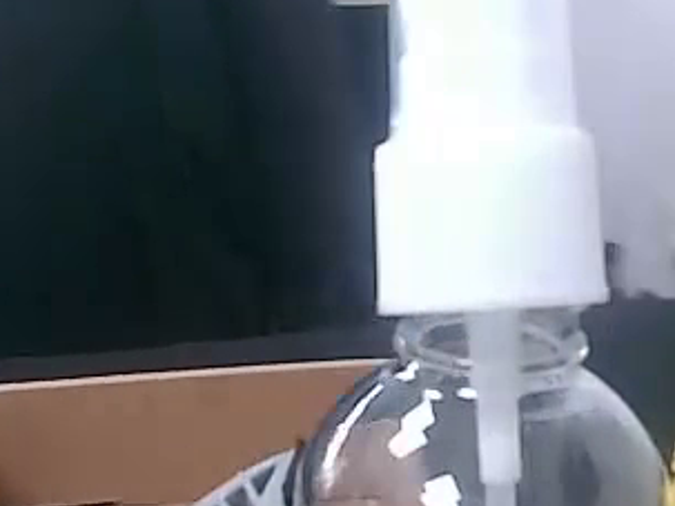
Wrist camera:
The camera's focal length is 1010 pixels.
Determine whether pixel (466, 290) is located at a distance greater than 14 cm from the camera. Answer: Nope
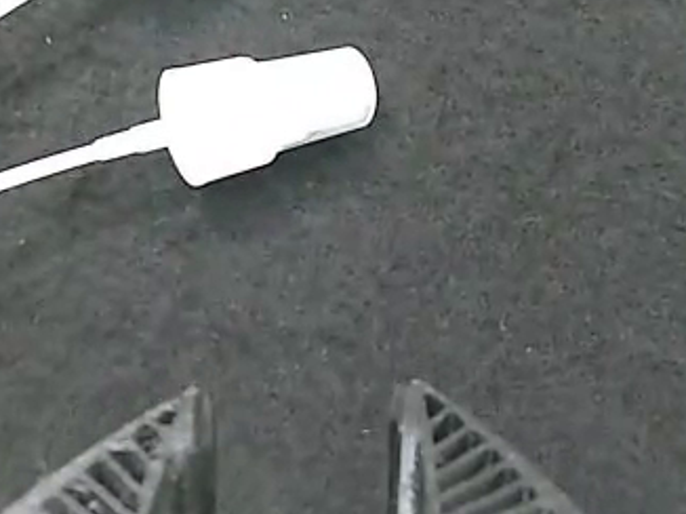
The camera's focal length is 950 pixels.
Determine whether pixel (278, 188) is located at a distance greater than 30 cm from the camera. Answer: Nope
